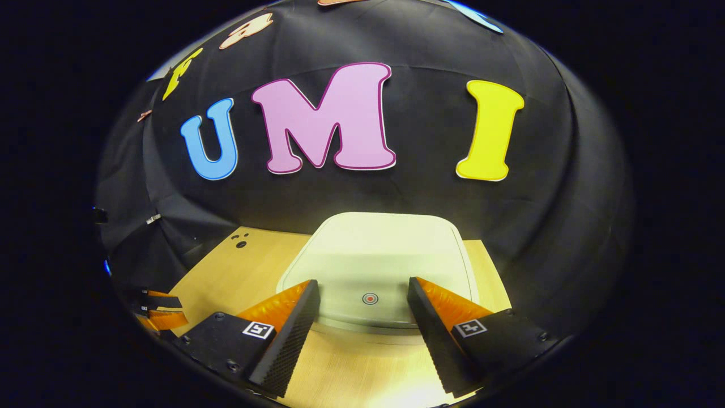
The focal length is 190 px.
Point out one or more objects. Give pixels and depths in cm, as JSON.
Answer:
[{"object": "lid", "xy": [385, 255], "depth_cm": 19.6}]

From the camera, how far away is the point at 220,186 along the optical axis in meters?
0.532

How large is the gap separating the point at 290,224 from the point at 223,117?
1.643 feet

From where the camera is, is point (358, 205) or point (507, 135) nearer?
point (507, 135)

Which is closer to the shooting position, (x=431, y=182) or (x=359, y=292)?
(x=359, y=292)

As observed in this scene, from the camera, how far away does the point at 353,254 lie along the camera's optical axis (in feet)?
0.659

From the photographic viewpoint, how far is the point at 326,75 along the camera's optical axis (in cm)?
28.5

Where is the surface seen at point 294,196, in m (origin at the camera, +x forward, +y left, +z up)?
(0.530, 0.206, 0.050)

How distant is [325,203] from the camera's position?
53.5 cm

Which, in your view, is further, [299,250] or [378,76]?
[299,250]

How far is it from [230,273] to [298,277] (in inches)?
22.28

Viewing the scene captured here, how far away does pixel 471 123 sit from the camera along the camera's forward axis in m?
0.305

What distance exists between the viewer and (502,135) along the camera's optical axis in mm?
297

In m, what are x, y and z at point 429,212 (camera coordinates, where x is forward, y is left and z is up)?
(0.499, -0.195, -0.005)

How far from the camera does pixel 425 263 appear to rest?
0.177 m

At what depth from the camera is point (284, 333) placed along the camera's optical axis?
0.066 metres

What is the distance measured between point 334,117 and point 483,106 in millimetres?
339

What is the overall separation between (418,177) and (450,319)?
39.3cm
